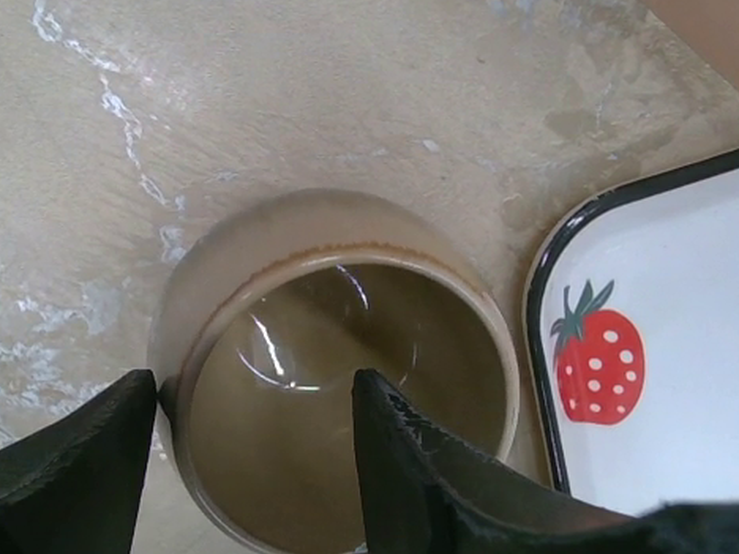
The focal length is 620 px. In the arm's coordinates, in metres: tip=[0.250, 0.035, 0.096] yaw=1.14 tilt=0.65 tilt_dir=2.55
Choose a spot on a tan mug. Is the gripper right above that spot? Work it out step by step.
Tan mug: at (319, 284)
Where the gripper would land: (238, 317)
Gap right in the image: about 0.027 m
Gap up in the image: about 0.011 m
Image right, in the arm's axes = (cos(yaw), sin(yaw)) = (cos(1.14), sin(1.14)) = (0.418, 0.909)
Image up, in the arm's axes = (-sin(yaw), cos(yaw)) = (-0.909, 0.418)
Move = gap right * image right + gap up * image up = 0.027 * (0.418, 0.909) + 0.011 * (-0.909, 0.418) = (0.001, 0.029) m
Target = tip + move = (0.250, 0.035) + (0.001, 0.029) = (0.251, 0.064) m
Distance to move = sqrt(0.001^2 + 0.029^2) = 0.029 m
Lined up (within 0.02 m)? 0.029 >= 0.02, so no
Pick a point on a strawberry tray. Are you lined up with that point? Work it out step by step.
Strawberry tray: at (656, 292)
Where the gripper would land: (238, 317)
Gap right in the image: about 0.167 m
Gap up in the image: about 0.002 m
Image right, in the arm's axes = (cos(yaw), sin(yaw)) = (cos(1.14), sin(1.14)) = (0.418, 0.909)
Image up, in the arm's axes = (-sin(yaw), cos(yaw)) = (-0.909, 0.418)
Move = gap right * image right + gap up * image up = 0.167 * (0.418, 0.909) + 0.002 * (-0.909, 0.418) = (0.068, 0.153) m
Target = tip + move = (0.250, 0.035) + (0.068, 0.153) = (0.318, 0.188) m
Distance to move = sqrt(0.068^2 + 0.153^2) = 0.167 m
Lined up (within 0.02 m)? 0.167 >= 0.02, so no
